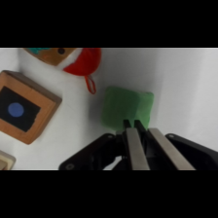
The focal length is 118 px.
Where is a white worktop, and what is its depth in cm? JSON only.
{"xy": [185, 88], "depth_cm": 24.6}
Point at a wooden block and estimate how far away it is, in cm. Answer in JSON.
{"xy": [23, 109], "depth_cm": 18.3}
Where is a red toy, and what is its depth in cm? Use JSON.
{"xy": [84, 61], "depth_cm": 16.5}
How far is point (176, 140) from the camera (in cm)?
10.2
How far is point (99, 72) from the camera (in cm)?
22.0
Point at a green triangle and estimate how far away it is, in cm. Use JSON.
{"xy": [128, 109], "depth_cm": 19.7}
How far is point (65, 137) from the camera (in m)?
0.237
